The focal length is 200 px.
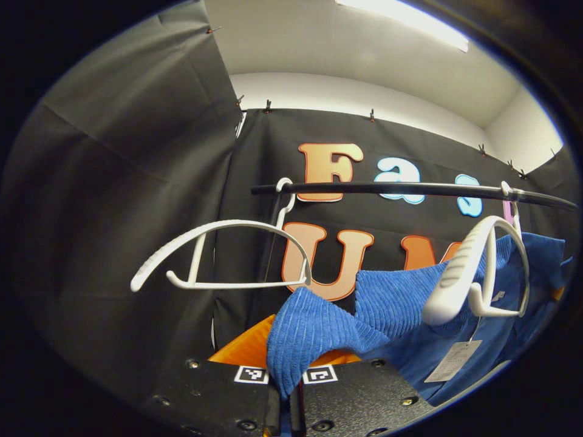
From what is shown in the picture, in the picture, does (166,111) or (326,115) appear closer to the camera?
(166,111)

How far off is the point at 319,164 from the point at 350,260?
420mm

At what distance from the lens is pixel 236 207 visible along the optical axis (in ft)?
2.357

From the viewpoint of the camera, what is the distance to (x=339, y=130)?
77.5 centimetres

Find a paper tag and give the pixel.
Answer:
(452, 361)

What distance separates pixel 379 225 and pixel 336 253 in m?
0.190

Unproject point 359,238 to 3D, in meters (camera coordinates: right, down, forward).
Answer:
(0.234, 0.076, 0.633)

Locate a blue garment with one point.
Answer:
[384, 303]

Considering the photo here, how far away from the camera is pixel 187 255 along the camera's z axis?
553 mm

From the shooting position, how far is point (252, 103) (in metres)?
0.881

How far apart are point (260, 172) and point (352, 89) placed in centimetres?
131.2

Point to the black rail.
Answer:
(415, 189)

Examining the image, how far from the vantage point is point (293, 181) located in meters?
0.716

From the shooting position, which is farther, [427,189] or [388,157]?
[388,157]

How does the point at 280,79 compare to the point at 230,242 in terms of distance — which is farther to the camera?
the point at 280,79

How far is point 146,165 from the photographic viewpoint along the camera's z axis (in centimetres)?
36.3

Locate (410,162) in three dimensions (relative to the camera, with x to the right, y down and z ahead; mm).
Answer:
(520, -280, 702)

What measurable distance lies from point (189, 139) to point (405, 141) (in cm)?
90.9

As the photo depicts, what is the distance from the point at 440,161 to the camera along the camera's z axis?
69.3cm

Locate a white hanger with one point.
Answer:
[475, 273]

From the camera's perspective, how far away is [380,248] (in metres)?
0.615
